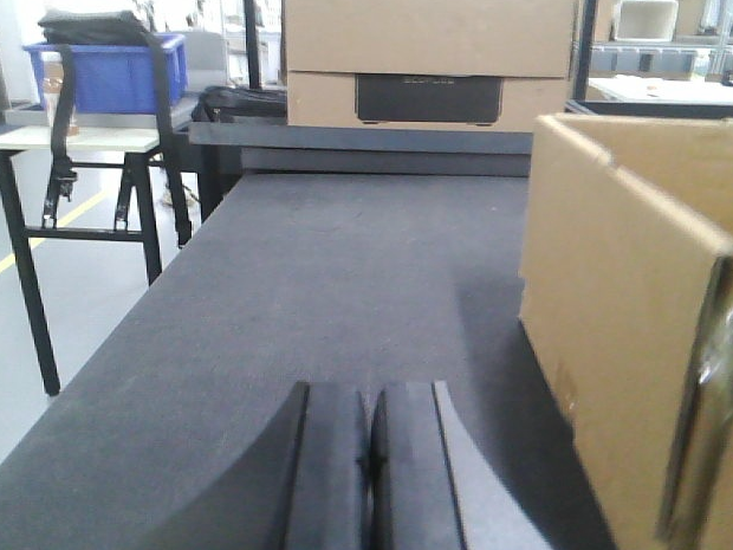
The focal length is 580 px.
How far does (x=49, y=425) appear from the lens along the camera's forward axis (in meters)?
0.43

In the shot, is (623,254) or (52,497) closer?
(623,254)

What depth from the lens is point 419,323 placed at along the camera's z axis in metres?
0.55

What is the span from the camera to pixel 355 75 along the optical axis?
0.95 m

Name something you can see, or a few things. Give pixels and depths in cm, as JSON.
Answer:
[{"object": "carton", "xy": [631, 301], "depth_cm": 29.0}, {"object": "blue bin", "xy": [106, 71], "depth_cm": 141.8}]

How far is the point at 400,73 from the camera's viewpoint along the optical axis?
0.95 meters

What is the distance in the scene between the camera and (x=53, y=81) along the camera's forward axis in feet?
4.43

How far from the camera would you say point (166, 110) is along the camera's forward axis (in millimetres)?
1397

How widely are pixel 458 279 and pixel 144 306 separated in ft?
1.08

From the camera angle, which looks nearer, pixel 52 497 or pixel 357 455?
pixel 357 455

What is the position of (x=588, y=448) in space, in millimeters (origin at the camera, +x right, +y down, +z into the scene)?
(139, 109, 373)

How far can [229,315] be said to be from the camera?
0.57m

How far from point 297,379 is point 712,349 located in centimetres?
31.4

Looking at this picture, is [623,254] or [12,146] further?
[12,146]

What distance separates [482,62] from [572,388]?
693mm

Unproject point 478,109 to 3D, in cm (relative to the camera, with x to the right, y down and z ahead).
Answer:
(18.8, -28.0, 97.6)

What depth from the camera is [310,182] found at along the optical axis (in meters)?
0.97

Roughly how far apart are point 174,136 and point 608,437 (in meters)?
1.31
